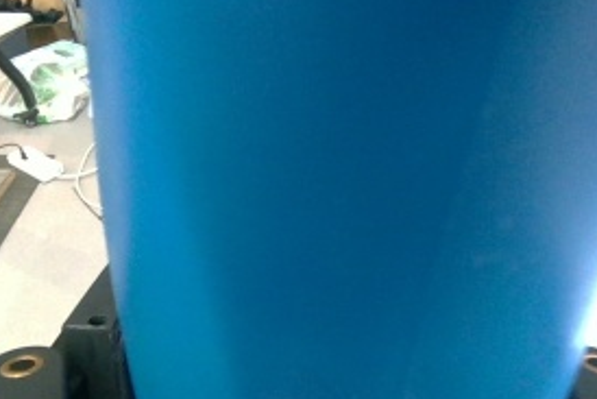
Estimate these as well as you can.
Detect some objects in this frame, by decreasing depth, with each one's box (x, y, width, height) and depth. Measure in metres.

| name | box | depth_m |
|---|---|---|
| cardboard box | [26, 17, 48, 33] | 2.338 |
| white power strip | [7, 146, 56, 37] | 1.752 |

